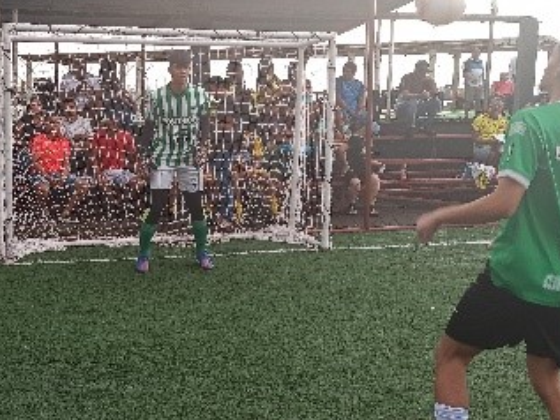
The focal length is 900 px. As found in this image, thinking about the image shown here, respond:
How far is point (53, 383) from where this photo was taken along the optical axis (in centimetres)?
519

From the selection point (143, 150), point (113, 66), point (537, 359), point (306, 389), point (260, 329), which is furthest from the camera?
point (113, 66)

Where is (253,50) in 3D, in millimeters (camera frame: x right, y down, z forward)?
(-342, -2015, 11429)

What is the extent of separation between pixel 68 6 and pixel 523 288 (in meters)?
14.7

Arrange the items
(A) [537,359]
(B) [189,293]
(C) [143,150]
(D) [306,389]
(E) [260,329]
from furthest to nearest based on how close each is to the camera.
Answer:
(C) [143,150], (B) [189,293], (E) [260,329], (D) [306,389], (A) [537,359]

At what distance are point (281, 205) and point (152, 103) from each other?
3268 mm

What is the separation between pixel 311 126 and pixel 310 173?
0.62m

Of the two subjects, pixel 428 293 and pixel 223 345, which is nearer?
pixel 223 345

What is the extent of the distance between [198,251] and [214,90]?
2.88 metres

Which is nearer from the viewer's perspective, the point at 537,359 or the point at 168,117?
the point at 537,359

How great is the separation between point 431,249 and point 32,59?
5.04 metres

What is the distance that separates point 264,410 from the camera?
4909mm

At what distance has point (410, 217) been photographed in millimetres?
14073

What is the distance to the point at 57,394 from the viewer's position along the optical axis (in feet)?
16.4

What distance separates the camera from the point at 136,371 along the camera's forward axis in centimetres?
548

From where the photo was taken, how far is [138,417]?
4677 millimetres

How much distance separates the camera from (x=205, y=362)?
5749mm

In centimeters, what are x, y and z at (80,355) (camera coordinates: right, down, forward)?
(-130, 96, 579)

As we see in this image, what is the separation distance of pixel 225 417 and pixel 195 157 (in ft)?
15.7

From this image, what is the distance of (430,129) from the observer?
17.8 metres

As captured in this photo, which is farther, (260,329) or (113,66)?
(113,66)

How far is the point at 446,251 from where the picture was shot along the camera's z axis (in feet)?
34.3

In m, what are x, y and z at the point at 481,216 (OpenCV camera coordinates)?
(0.75, 0.02, 3.53)
